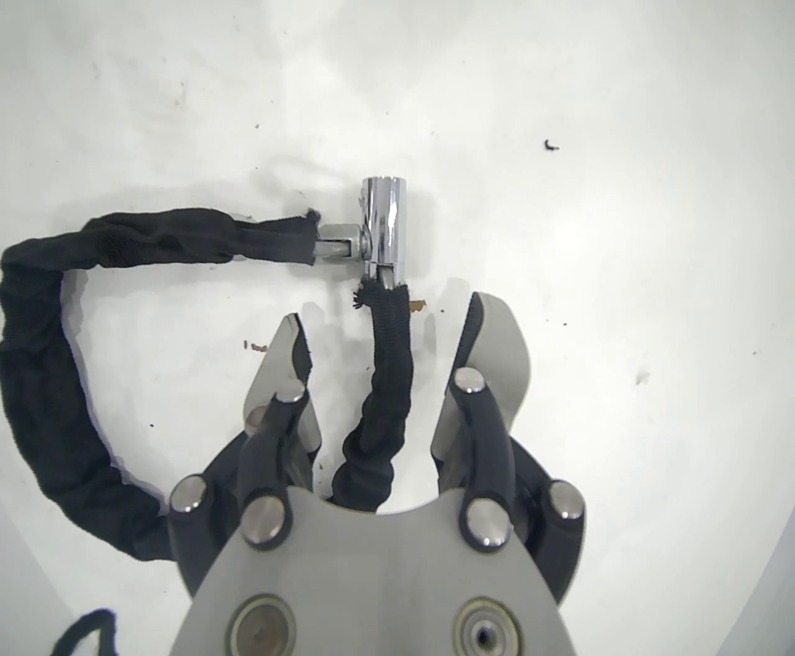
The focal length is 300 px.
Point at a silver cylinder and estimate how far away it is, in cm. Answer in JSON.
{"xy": [382, 194], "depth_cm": 11.4}
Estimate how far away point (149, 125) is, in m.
0.122
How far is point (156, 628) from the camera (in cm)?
20.5
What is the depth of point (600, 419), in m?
0.162
